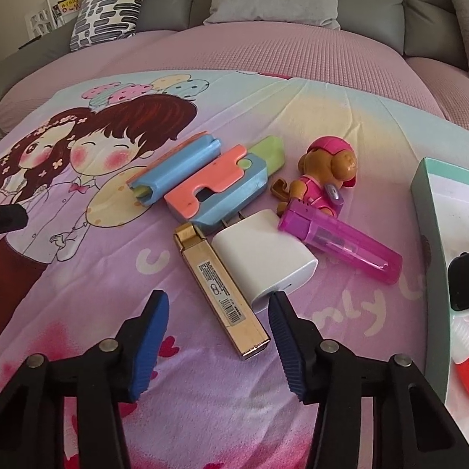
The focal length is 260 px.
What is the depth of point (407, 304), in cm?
11.6
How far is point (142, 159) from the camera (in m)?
0.217
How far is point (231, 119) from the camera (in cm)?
23.3
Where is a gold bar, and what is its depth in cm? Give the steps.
Location: (222, 294)
Edges: (206, 298), (233, 281)
Apparent size = √((233 - 206)² + (298 - 281)²) = 32 px
True size ≈ 1.5 cm
Distance = focal length × true size / apparent size = 260 × 1.5 / 32 = 12.2 cm
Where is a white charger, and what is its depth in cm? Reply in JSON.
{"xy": [264, 258], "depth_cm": 12.5}
